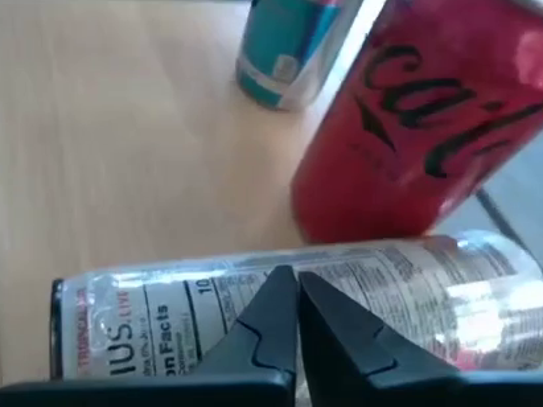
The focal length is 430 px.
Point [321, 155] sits 17 cm from the camera.
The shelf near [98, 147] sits 19 cm from the camera.
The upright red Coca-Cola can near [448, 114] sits 12 cm from the camera.
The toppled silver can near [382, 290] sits 12 cm from the camera.
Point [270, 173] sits 21 cm from the camera.
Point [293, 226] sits 20 cm from the camera.
